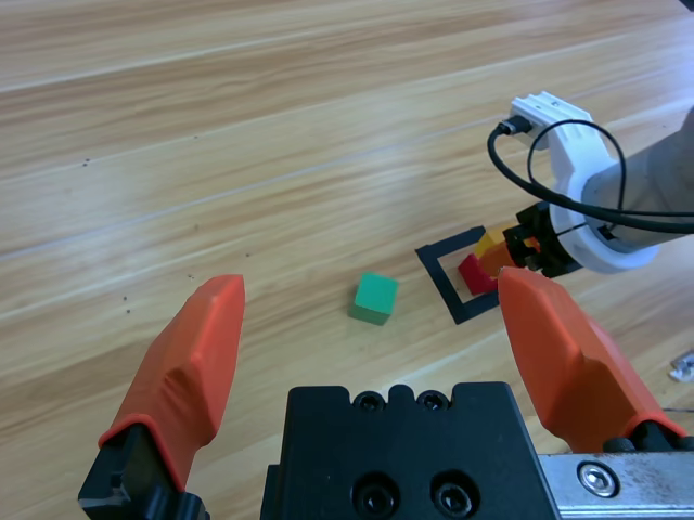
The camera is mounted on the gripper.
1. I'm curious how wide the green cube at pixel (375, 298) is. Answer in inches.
Around 1.6 inches.
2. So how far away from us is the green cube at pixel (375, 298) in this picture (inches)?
Around 17.6 inches.
